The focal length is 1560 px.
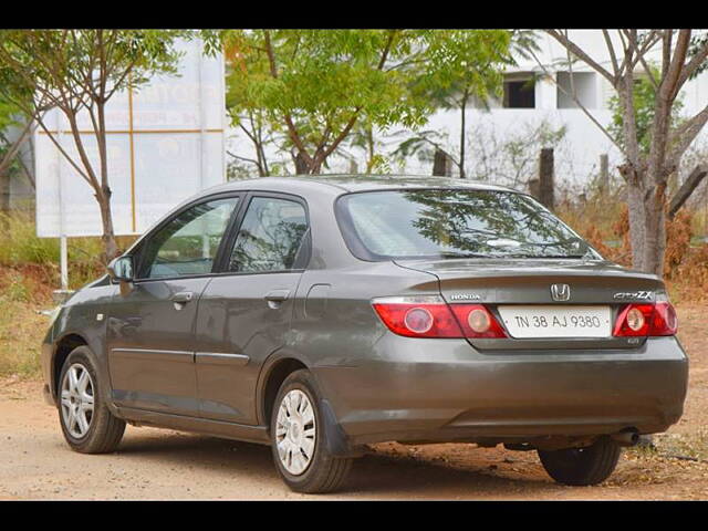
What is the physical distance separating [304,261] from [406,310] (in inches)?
39.0

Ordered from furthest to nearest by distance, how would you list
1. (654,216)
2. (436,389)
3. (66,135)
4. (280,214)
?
(66,135), (654,216), (280,214), (436,389)

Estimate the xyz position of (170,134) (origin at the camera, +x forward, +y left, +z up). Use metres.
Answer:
(22.88, 2.69, 1.93)

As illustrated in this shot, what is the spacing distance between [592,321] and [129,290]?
3.24 metres

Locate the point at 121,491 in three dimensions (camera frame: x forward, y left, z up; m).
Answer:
(8.25, 1.23, -1.20)

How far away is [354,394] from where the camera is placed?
751cm

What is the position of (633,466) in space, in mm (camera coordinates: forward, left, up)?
(9336, -1675, -1204)

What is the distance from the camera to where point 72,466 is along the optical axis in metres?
9.34

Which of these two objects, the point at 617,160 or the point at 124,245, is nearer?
the point at 124,245

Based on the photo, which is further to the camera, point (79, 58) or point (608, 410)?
point (79, 58)

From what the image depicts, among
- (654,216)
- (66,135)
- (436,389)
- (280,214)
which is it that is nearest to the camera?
(436,389)

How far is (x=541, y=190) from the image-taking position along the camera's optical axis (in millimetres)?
24094

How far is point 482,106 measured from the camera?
44.8 metres

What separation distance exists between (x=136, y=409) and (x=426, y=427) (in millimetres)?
2670

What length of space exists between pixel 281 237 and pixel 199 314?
2.35 ft

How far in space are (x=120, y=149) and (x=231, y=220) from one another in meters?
14.1

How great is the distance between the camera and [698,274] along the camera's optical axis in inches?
776

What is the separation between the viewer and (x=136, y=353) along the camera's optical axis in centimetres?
940

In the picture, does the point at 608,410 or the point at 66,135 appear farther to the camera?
the point at 66,135

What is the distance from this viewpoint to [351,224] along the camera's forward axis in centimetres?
808

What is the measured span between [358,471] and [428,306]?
6.93ft

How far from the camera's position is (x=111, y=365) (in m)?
9.70

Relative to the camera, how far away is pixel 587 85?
5331 centimetres
